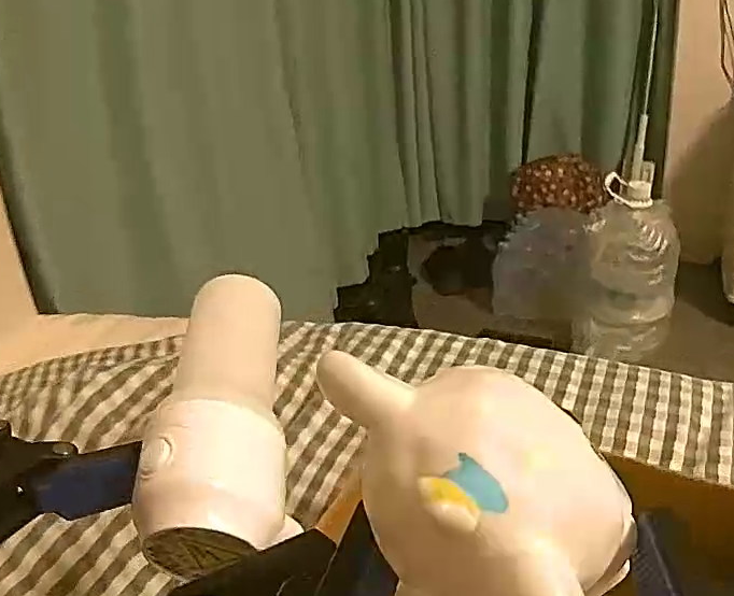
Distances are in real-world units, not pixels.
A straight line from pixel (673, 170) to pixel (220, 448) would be 2.2 m long.
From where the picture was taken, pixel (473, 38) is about 2.1 m away.
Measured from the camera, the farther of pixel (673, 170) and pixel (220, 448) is pixel (673, 170).
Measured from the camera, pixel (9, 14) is 0.8 m away.
